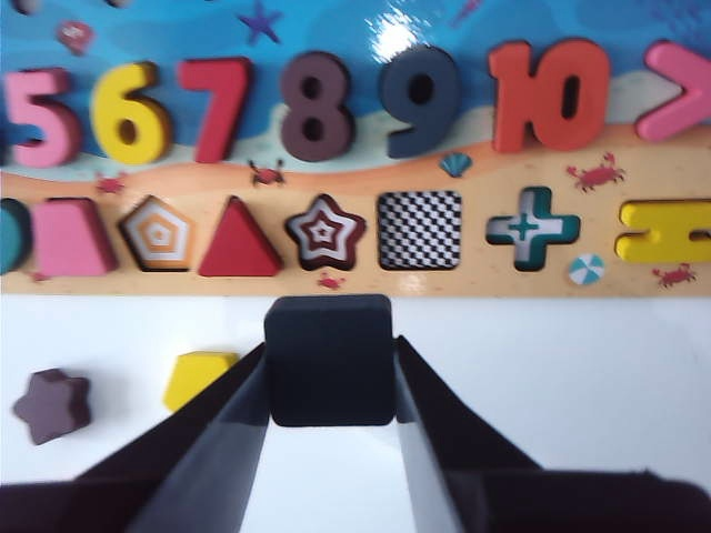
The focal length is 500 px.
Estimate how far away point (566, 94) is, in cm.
19.3
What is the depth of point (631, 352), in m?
0.23
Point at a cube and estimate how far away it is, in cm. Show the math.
Position in the image: (331, 359)
Endpoints: (328, 295), (332, 425)
Span in pixels = sqrt((332 - 328)^2 + (425 - 295)^2) = 130 px
Actual span: about 3.0 cm
Distance from the camera = focal length * actual span / span in pixels = 500 * 3.0 / 130 = 11.5 cm
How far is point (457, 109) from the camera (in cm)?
19.5
